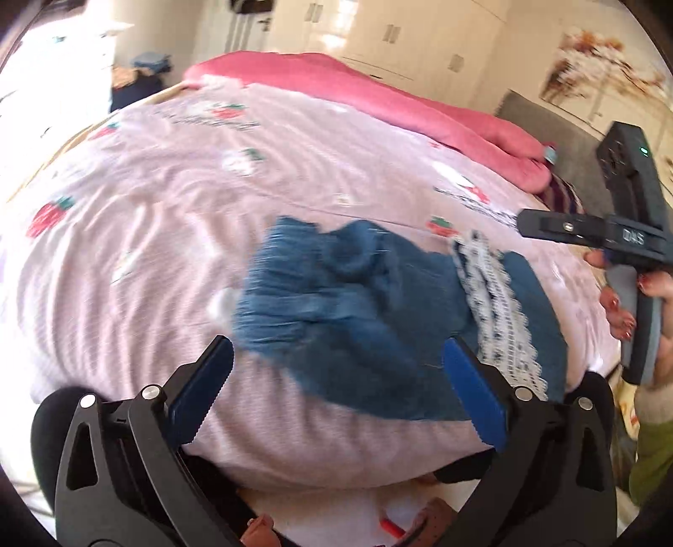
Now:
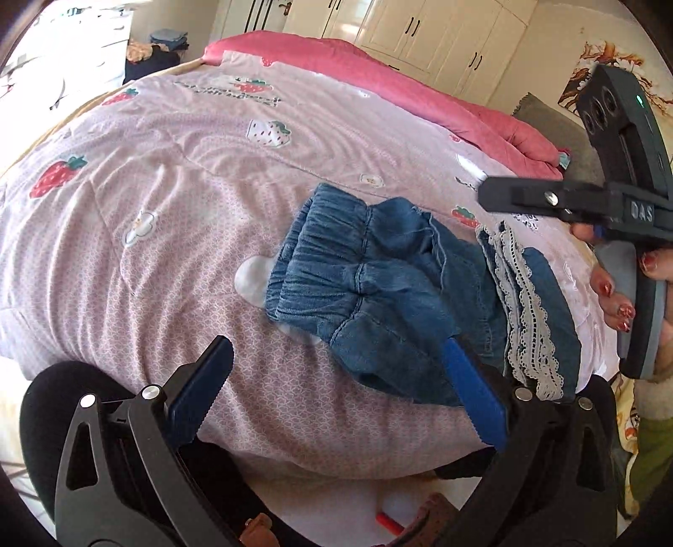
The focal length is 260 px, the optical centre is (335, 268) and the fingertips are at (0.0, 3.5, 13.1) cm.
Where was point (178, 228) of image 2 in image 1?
[159, 264]
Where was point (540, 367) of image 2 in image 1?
[519, 374]
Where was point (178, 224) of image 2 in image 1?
[159, 260]
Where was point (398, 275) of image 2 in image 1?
[342, 304]
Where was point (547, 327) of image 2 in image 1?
[527, 332]
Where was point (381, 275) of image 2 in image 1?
[327, 304]
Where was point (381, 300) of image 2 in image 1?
[329, 326]
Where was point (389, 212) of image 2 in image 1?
[347, 237]
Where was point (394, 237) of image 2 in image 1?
[352, 262]
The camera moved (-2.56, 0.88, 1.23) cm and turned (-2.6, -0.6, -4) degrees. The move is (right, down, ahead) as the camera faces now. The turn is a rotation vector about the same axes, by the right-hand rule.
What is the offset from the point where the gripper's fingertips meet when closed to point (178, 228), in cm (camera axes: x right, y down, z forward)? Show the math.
Match in image 1: (159, 264)
Lens distortion: too large to triangulate
Depth ≈ 16.1 cm
Right of the camera ≈ -11.4 cm
Down from the camera ≈ -2.9 cm
From the fingertips = (right, down, depth) - fingertips = (-11.4, -2.9, 16.1) - (0.0, 3.5, 13.1) = (-11.4, -6.4, 3.0) cm
Is that point where the fingertips would close? no
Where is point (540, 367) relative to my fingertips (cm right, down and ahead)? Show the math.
Match in image 1: (519, 374)
Lens distortion: too large to triangulate
Depth ≈ 17.2 cm
Right of the camera ≈ 19.1 cm
Down from the camera ≈ 9.3 cm
From the fingertips = (right, down, depth) - fingertips = (19.1, 9.3, 17.2) - (0.0, 3.5, 13.1) = (19.1, 5.8, 4.1) cm
Is that point where the fingertips would close? no
